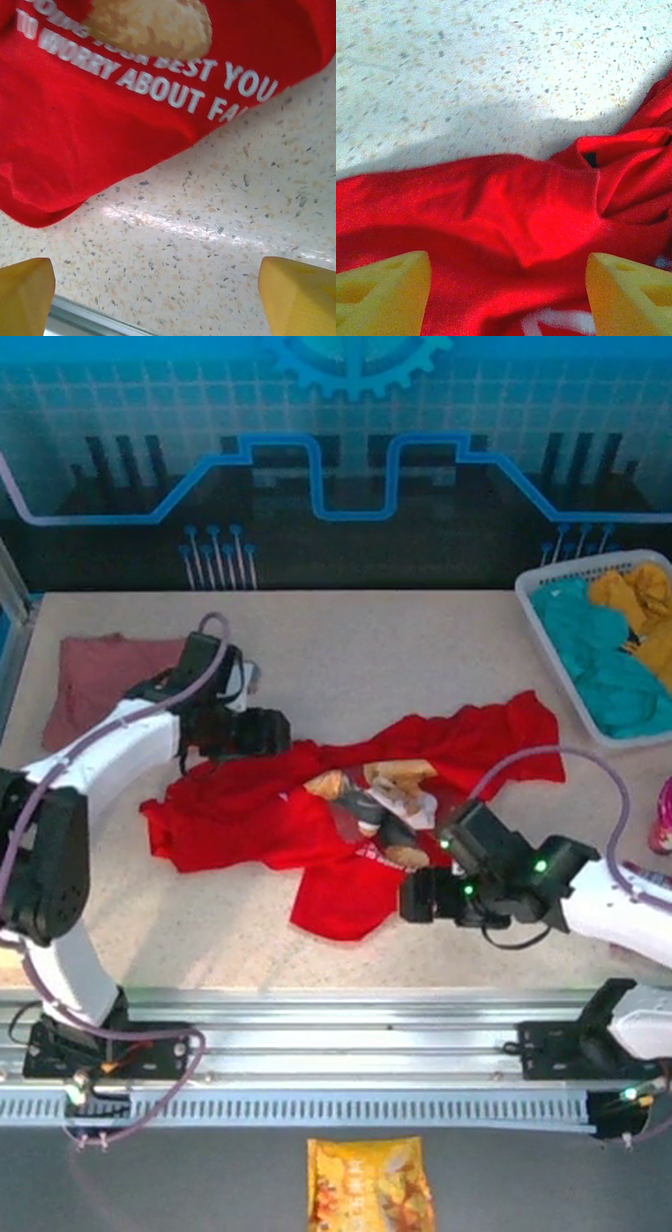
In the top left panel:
- lens-to-red t-shirt near (x=68, y=134) distance: 15.0 centimeters.
- shallower of the surface at (x=1, y=174) and the speckled table near (x=263, y=211): The speckled table near (x=263, y=211).
- depth offset the surface at (x=308, y=224) relative to the surface at (x=18, y=295): 6.1 centimeters.
- the speckled table near (x=263, y=211) → the red t-shirt near (x=68, y=134) length: 11.0 centimeters.
- nearer the camera, the surface at (x=116, y=134) or the surface at (x=310, y=289): The surface at (x=310, y=289).
- deeper object, the surface at (x=146, y=78) vs the surface at (x=300, y=307): The surface at (x=146, y=78).
- the surface at (x=1, y=174) ↔ the surface at (x=146, y=78) distance: 13.4 centimeters.
- line length the surface at (x=300, y=307) to the surface at (x=116, y=134): 9.9 centimeters.
